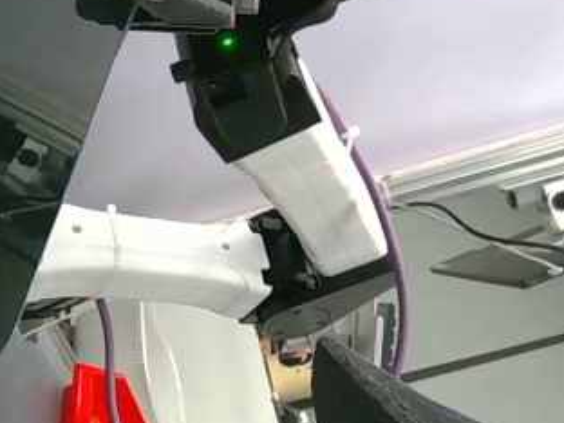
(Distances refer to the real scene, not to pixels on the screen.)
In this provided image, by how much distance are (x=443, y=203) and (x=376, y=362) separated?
20.6 cm

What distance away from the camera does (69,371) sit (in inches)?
36.42

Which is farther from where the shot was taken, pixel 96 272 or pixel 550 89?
pixel 550 89

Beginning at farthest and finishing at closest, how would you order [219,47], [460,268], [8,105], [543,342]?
[543,342]
[460,268]
[219,47]
[8,105]

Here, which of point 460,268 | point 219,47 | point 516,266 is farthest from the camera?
point 460,268

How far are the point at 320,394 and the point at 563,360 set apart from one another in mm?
3202

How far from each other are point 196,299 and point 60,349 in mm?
484

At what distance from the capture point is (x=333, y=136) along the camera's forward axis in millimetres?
411

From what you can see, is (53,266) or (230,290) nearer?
(53,266)

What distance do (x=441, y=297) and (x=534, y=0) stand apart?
8.910 feet

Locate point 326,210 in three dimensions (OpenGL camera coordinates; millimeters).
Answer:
(26, 0, -457)

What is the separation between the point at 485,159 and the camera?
83.7 centimetres

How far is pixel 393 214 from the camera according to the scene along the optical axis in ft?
2.715

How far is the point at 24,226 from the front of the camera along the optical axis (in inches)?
4.88

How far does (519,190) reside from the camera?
853mm

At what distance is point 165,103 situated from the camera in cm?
73.9

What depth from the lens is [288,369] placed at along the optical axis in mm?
2994

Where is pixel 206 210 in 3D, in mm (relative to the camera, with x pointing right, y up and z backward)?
(-91, 1, -853)

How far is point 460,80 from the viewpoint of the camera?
79.1 cm

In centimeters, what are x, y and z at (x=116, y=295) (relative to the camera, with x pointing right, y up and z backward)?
(-11.5, -5.9, -48.4)

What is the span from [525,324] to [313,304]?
2.885 meters

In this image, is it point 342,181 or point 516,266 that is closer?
point 342,181

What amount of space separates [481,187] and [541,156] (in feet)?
0.225
